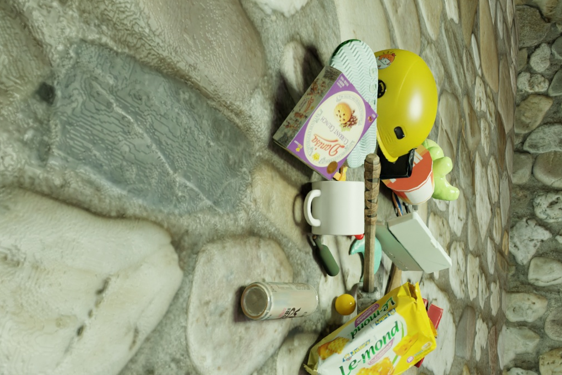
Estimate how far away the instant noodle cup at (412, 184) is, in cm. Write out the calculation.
Opposite edges: (388, 188), (428, 150)
Actual span: about 13.0 cm
Apparent span = sqrt((428 - 388)^2 + (188 - 150)^2) = 55 px
Focal length: about 510 px
Distance = focal length * actual span / apparent span = 510 * 13.0 / 55 = 120.5 cm
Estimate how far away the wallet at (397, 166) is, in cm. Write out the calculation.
Opposite edges: (376, 153), (414, 153)
Actual span: about 8.5 cm
Apparent span = 414 - 376 = 38 px
Distance = focal length * actual span / apparent span = 510 * 8.5 / 38 = 114.1 cm
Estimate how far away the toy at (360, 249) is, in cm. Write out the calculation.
Opposite edges: (374, 239), (374, 274)
Actual span: about 7.4 cm
Apparent span = 274 - 239 = 35 px
Distance = focal length * actual span / apparent span = 510 * 7.4 / 35 = 107.8 cm
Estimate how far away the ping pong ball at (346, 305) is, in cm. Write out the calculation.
Opposite edges: (345, 293), (345, 315)
Actual span: about 4.2 cm
Apparent span = 315 - 293 = 22 px
Distance = focal length * actual span / apparent span = 510 * 4.2 / 22 = 97.4 cm
